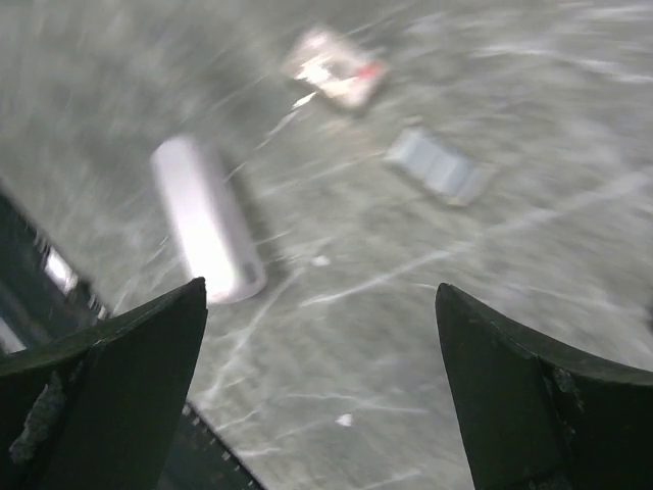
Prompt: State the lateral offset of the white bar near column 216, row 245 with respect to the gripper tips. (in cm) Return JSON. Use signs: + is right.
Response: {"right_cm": -6.3}

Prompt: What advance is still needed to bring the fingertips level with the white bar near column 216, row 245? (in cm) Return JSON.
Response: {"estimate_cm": 6.6}

